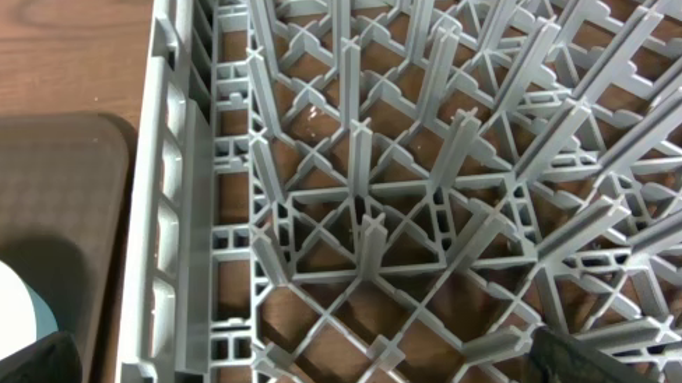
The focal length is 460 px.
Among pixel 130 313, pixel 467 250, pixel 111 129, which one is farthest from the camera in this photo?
pixel 111 129

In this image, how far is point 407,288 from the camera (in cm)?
28.0

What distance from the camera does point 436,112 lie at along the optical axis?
0.312 meters

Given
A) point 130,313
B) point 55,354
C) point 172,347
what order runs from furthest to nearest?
point 172,347
point 130,313
point 55,354

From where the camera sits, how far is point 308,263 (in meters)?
0.286

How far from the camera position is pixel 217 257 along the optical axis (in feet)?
0.941

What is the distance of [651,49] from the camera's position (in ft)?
1.156

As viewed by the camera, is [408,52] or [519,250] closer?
[519,250]

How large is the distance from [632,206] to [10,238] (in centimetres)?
41.8

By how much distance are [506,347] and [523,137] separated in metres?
0.170

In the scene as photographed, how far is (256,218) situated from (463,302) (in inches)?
5.41

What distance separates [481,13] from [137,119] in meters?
0.281

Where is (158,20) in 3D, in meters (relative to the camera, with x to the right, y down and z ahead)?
(-0.106, -0.099, 0.255)

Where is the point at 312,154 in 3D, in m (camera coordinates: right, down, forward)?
(-0.019, -0.024, 0.300)

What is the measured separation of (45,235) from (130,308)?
17.0 centimetres

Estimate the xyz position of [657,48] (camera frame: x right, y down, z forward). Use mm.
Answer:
(224, -102, 349)

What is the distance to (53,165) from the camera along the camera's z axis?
324 mm

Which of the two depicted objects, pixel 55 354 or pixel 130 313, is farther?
pixel 130 313

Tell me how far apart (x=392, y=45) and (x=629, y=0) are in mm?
190

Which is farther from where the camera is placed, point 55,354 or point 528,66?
point 528,66

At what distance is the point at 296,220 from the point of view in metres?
0.294

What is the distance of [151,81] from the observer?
0.233m

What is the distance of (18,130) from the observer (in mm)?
335
